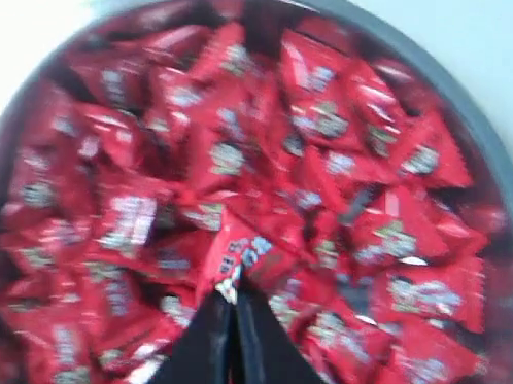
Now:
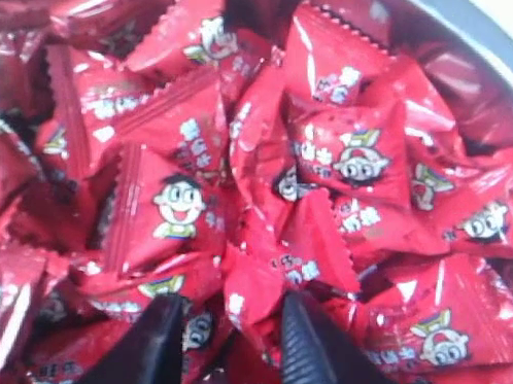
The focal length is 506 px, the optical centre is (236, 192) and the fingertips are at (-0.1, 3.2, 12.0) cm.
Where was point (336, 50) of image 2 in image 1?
[315, 59]
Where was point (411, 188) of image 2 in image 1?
[369, 141]
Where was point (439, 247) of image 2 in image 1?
[392, 179]
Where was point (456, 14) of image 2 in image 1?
[383, 31]
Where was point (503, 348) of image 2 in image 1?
[441, 245]
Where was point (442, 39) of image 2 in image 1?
[378, 46]
